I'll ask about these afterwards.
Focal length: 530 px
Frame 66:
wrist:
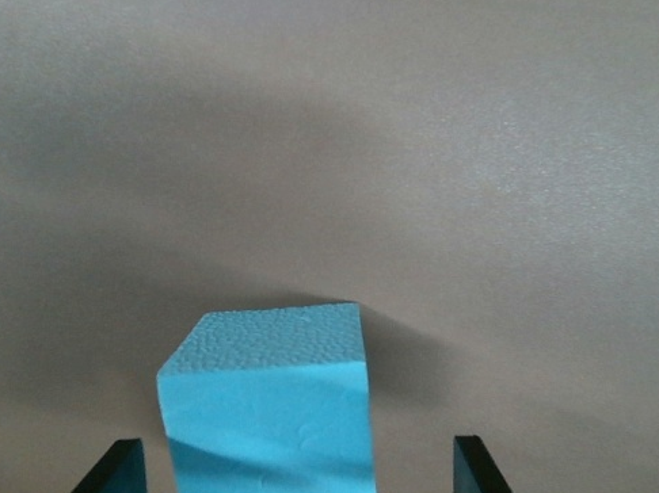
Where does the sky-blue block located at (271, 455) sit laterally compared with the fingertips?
0.7 cm left.
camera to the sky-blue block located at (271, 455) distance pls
14.1 cm.
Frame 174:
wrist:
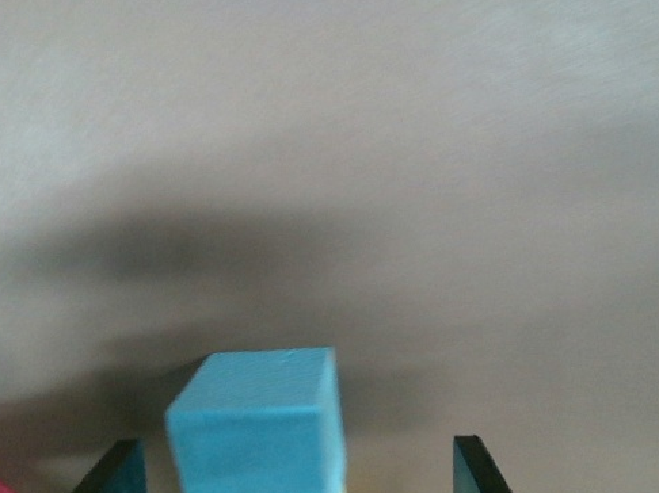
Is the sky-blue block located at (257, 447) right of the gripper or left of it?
Left.
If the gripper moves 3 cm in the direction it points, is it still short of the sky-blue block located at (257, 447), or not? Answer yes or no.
No.
